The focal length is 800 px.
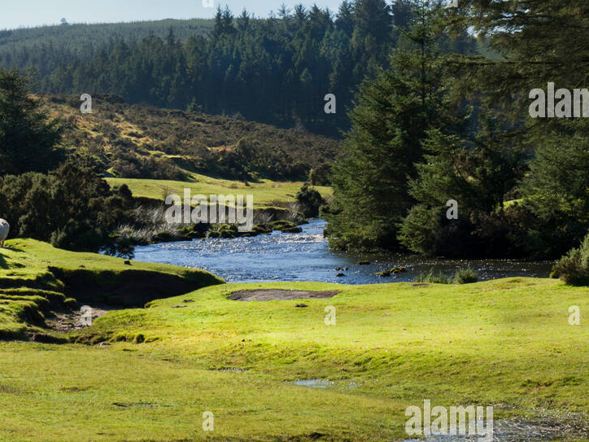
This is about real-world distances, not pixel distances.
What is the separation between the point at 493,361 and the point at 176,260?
3535 cm

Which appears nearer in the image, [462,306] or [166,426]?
[166,426]

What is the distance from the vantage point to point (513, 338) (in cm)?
2569

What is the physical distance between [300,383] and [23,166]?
184ft

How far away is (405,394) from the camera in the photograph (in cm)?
2169

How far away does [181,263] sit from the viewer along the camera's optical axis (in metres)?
54.0

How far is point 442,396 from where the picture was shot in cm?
2110

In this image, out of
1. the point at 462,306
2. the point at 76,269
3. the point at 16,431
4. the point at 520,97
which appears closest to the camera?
the point at 16,431

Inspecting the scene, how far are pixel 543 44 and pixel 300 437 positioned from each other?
1413 inches

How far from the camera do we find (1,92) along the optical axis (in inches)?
2914

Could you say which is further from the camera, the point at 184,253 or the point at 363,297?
the point at 184,253

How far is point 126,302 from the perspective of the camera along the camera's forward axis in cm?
3858

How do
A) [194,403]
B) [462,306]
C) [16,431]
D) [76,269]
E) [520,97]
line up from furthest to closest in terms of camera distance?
[520,97], [76,269], [462,306], [194,403], [16,431]

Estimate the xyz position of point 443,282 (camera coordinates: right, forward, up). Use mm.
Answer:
(7539, 41923, -3171)

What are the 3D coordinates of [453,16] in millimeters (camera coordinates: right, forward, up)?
(9169, 48593, 11876)

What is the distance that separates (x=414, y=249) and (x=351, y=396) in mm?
37930

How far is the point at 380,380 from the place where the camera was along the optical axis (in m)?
23.1

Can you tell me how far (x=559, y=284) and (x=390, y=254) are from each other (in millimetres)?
27067

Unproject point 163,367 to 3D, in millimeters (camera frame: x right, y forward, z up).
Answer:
(-4020, 24258, -4491)

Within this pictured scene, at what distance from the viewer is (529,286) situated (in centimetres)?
3472

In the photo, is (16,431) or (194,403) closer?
(16,431)

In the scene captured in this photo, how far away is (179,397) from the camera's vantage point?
20.1 m

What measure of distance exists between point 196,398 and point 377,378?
5781mm
